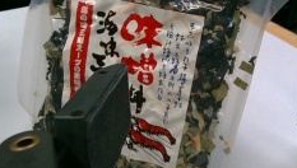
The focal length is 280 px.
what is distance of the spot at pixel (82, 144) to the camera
Roughly 71 mm.
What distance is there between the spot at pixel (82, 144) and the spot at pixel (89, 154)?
approx 3 mm
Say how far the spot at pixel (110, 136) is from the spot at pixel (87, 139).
Best guess: 12 mm.
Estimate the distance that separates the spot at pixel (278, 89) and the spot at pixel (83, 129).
approx 364 mm
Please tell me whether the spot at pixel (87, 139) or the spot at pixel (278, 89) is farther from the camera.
The spot at pixel (278, 89), I'd say.
